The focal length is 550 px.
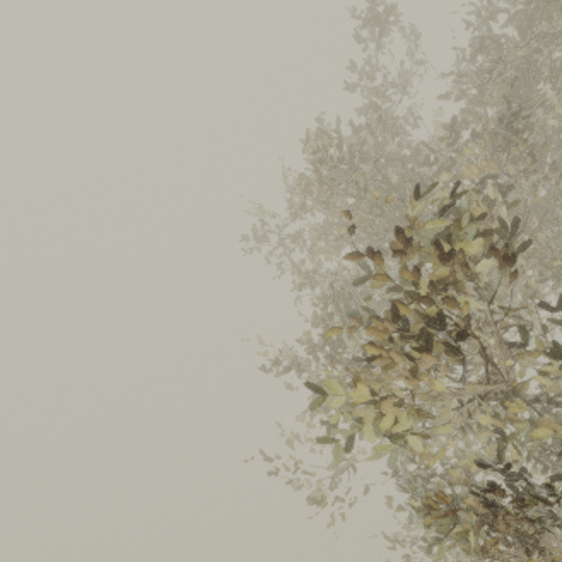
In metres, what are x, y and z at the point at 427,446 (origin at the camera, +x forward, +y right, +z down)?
(3.52, 0.98, 1.12)

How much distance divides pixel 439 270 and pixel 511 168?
2.54 meters

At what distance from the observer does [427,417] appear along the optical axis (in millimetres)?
3571

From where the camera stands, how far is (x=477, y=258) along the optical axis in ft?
13.7

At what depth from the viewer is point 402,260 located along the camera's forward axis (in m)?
3.99

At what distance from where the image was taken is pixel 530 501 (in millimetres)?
3473

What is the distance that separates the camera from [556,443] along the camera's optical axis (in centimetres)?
633

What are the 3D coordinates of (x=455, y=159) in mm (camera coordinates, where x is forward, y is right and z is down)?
(7079, 2151, -1420)

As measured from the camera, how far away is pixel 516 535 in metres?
3.83

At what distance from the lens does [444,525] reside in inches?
153

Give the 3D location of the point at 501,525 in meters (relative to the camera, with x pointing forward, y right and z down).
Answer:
(3.62, 1.55, 1.73)

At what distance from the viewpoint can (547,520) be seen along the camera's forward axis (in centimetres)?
346

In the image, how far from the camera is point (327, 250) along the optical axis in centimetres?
914
